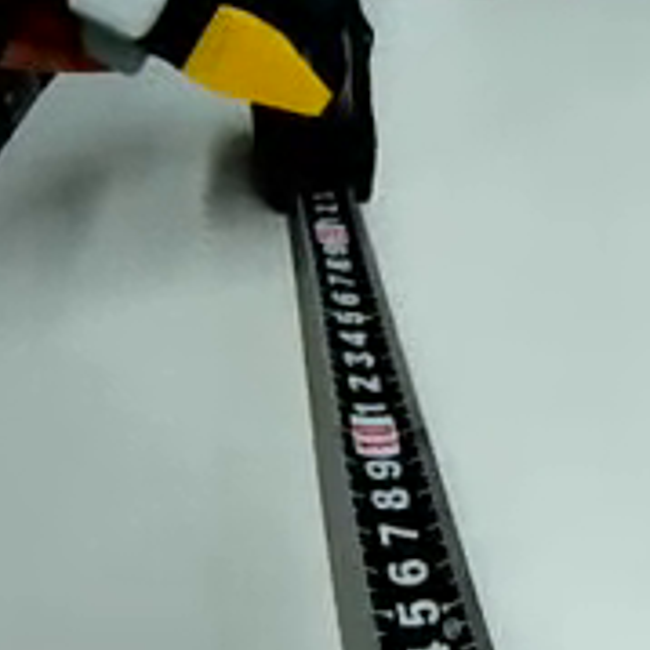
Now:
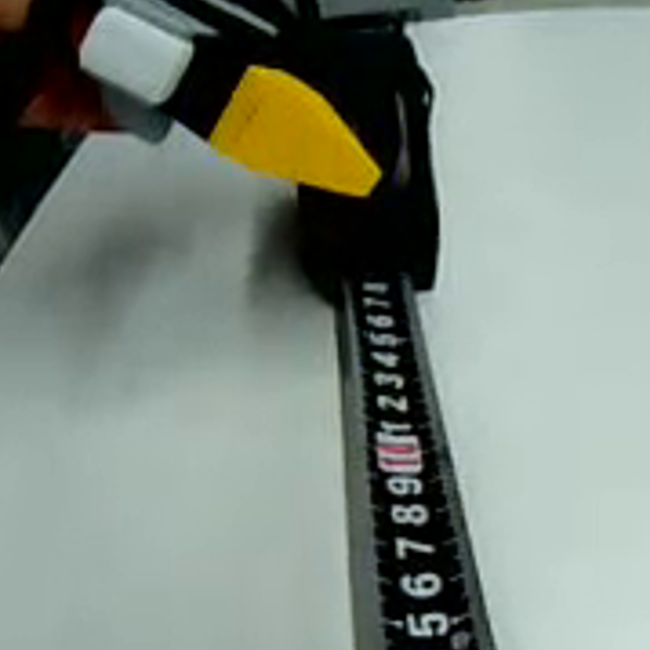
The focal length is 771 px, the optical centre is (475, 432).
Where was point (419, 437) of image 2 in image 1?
[360, 308]
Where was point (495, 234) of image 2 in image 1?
[426, 160]
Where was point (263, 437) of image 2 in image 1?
[222, 319]
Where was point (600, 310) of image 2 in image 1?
[518, 219]
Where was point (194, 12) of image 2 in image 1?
out of view
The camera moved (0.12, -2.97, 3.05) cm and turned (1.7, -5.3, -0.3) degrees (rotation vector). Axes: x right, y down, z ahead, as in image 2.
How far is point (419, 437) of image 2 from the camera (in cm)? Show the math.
Same point in image 1: (360, 308)
Lens distortion: small
With the camera's turn undone = (360, 308) rotated by (-1.7, 5.3, 0.3) degrees = (433, 332)
Shift in y = 332 - 437 = -105 px
Pixels from centre = 332 - 432 = -100 px
Depth = (focal length * move down - pixels from centre * move ahead) / shift = (771 * (-2.97) - (-100) * 3.05) / (-105) = (-2289.87 - (-305)) / (-105) = -1984.87 / (-105) = 18.9 cm
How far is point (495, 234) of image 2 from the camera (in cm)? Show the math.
Same point in image 1: (426, 160)
Lens distortion: too large to triangulate
Depth ≈ 27.5 cm
